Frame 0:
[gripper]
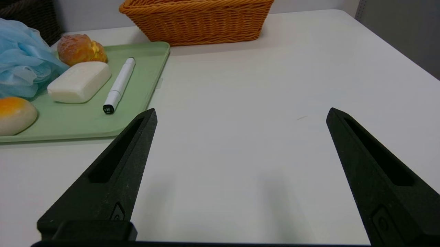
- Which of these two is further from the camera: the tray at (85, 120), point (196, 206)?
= tray at (85, 120)
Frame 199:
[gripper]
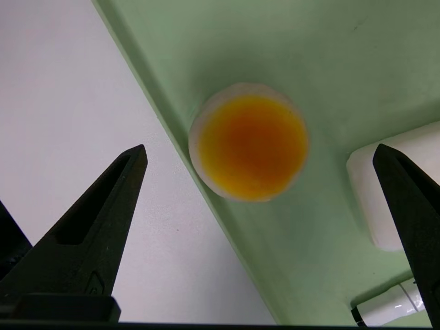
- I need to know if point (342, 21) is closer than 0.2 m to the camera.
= Yes
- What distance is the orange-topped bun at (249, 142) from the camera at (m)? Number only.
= 0.149
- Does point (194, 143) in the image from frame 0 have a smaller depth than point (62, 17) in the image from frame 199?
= No
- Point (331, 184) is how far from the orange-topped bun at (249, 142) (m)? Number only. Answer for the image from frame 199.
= 0.067
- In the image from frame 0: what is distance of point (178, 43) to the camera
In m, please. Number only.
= 0.458
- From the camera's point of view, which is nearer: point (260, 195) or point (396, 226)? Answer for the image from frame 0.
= point (396, 226)
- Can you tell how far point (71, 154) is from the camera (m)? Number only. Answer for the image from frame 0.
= 0.257
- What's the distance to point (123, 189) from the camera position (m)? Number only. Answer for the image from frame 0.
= 0.079
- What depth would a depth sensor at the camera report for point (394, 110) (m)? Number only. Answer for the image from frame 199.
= 0.165
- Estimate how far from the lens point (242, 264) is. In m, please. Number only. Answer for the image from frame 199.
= 0.203
